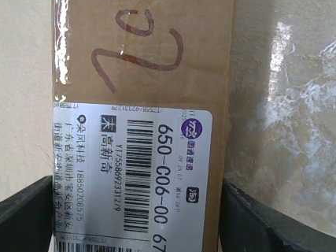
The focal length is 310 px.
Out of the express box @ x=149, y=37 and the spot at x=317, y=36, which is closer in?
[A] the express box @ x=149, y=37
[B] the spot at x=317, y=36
[A] the express box @ x=149, y=37
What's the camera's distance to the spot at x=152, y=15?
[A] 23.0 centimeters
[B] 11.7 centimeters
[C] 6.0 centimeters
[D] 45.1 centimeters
[B] 11.7 centimeters
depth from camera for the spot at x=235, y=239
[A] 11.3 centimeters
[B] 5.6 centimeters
[A] 11.3 centimeters
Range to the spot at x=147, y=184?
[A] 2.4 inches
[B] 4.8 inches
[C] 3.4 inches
[B] 4.8 inches
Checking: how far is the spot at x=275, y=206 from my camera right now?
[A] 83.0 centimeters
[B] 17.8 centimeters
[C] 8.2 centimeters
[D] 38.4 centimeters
[B] 17.8 centimeters
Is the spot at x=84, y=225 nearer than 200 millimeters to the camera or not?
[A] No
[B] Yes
[B] Yes
